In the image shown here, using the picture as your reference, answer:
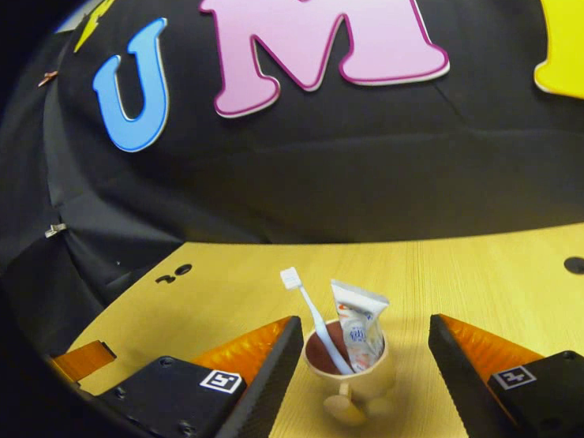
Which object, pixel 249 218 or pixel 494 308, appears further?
pixel 249 218

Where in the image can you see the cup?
(327,379)

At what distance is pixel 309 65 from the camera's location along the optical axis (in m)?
0.30

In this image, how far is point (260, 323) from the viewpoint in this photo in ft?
1.27

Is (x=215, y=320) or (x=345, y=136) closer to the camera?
(x=345, y=136)

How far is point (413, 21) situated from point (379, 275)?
459mm

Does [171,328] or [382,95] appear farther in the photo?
[171,328]

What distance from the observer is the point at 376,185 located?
0.40 m

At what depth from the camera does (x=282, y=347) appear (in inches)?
4.40

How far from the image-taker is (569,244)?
0.25 meters

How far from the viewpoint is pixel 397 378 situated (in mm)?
220

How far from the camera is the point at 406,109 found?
0.30m

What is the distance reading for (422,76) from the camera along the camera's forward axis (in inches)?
10.34

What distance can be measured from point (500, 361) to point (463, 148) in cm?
35.7

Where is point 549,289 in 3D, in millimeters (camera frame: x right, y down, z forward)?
(357, 131, 212)

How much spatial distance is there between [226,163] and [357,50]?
32.0 centimetres

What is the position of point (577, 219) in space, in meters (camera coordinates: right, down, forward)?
(0.570, 0.016, 0.271)

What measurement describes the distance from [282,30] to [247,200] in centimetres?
36.6
